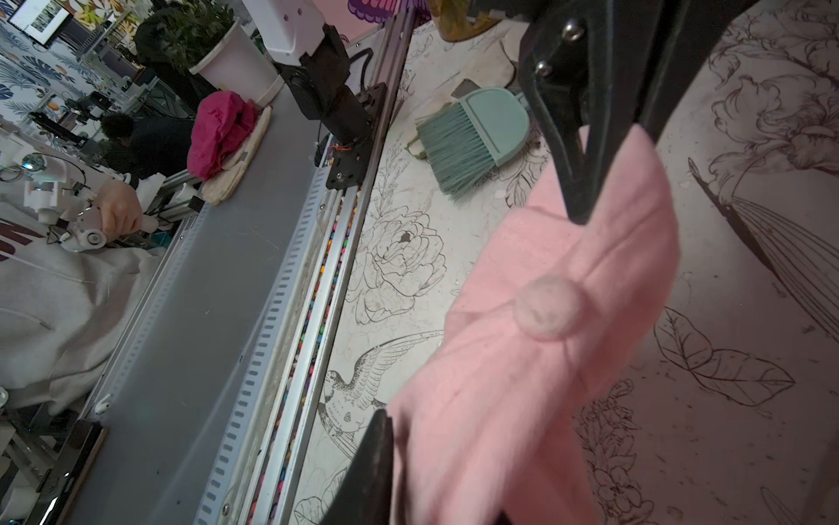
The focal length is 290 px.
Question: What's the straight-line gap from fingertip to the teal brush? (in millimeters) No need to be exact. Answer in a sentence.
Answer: The distance from the fingertips to the teal brush is 306 mm.

